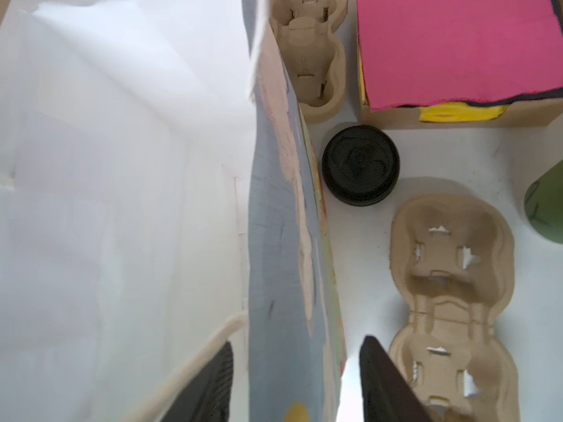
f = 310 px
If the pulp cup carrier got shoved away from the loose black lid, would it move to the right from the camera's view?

yes

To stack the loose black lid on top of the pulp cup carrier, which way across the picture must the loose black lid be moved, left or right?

right

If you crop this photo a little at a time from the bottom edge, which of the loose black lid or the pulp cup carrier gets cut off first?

the pulp cup carrier

